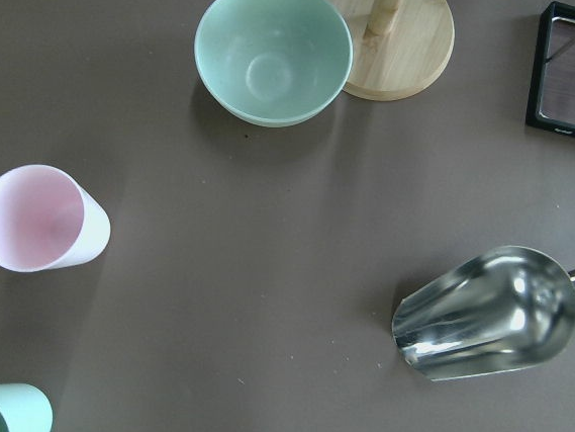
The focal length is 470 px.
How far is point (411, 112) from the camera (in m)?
0.45
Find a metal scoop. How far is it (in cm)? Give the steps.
Position in the image: (499, 313)
Opposite edges: (501, 247), (519, 368)
Apparent span = √((519 − 501)² + (368 − 247)²) = 122 px
Physical span ≈ 9.9 cm
Depth = focal length × physical span ÷ apparent span = 470 × 9.9 ÷ 122 = 38.1 cm
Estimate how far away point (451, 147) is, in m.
0.45
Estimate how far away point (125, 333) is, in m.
0.40
